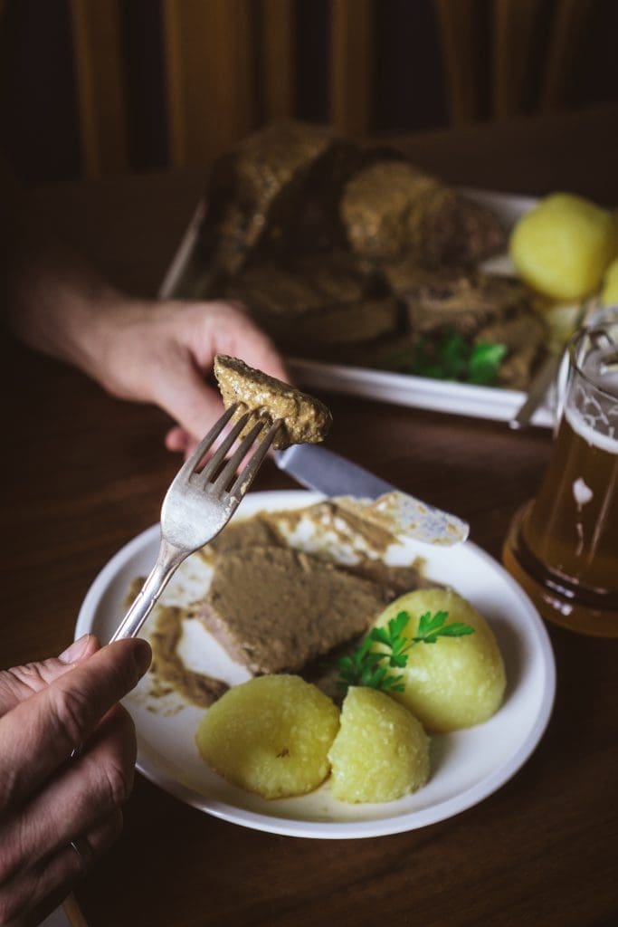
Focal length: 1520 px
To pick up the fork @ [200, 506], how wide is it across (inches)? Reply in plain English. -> In reality, the fork @ [200, 506] is 1.1 in wide.
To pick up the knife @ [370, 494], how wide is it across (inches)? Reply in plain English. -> In reality, the knife @ [370, 494] is 0.9 in wide.
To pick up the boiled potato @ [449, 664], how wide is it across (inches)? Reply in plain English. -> In reality, the boiled potato @ [449, 664] is 2.7 in wide.
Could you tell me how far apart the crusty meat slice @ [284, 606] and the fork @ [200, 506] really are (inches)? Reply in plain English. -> Measured in 3D, the distance from the crusty meat slice @ [284, 606] to the fork @ [200, 506] is 6.1 in.
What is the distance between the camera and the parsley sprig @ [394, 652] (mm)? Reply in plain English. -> The distance between the lens and the parsley sprig @ [394, 652] is 742 mm.
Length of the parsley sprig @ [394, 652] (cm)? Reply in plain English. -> The physical length of the parsley sprig @ [394, 652] comes to roughly 6.7 cm.
